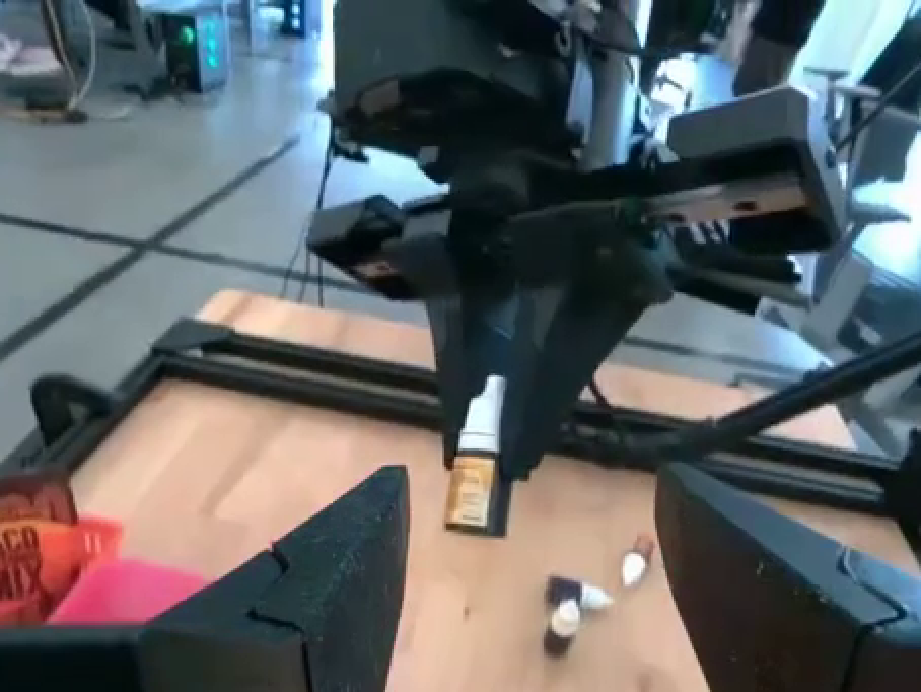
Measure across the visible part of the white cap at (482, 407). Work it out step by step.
Real span ~ 2.2 cm
Edge pixels: (478, 449), (485, 382)
Apparent span = sqrt((485 - 478)**2 + (449 - 382)**2) = 67 px
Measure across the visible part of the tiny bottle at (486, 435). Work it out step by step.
Real span ~ 4.9 cm
Edge pixels: (474, 531), (495, 376)
Apparent span = sqrt((495 - 474)**2 + (531 - 376)**2) = 156 px
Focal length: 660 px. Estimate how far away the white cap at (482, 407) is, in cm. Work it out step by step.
Distance = focal length * real span / apparent span = 660 * 2.2 / 67 = 21.7 cm
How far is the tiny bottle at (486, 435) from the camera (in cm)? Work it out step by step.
Distance = focal length * real span / apparent span = 660 * 4.9 / 156 = 20.7 cm
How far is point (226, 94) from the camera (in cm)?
450.2
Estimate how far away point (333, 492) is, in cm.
55.1
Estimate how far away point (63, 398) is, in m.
0.568
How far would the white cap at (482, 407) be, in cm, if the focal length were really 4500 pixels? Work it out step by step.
Distance = focal length * real span / apparent span = 4500 * 2.2 / 67 = 147.8 cm
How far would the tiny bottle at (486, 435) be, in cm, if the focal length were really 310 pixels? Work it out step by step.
Distance = focal length * real span / apparent span = 310 * 4.9 / 156 = 9.7 cm
